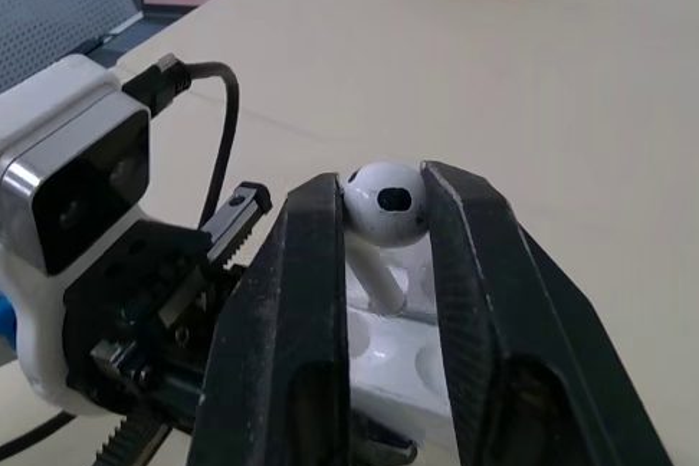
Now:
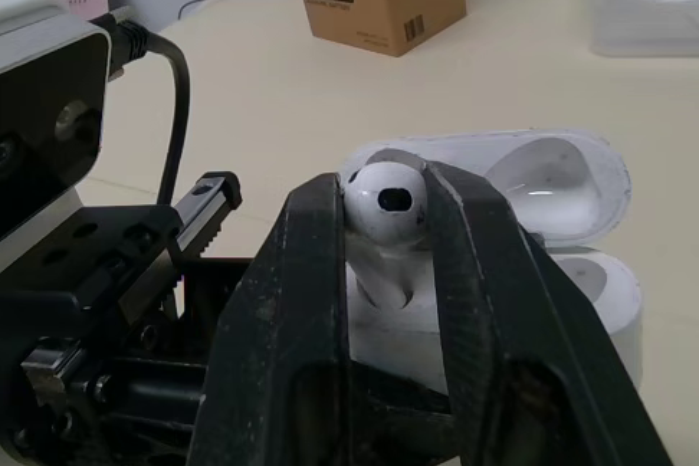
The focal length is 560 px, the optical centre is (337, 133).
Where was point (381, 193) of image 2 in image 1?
moved
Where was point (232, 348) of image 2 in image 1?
on the gripper
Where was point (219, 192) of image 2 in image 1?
moved
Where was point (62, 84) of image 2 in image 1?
moved
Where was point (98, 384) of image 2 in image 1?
moved
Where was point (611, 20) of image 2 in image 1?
out of view
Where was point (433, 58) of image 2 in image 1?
out of view
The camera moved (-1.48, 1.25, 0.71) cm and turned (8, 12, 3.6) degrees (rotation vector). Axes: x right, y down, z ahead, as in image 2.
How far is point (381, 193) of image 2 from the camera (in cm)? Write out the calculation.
Same point in image 1: it moved, so can't triangulate
Depth by eye ≈ 9.2 cm
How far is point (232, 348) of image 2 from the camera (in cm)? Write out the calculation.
Same point in image 1: it moves with the camera, so can't triangulate
Depth by eye ≈ 6.1 cm
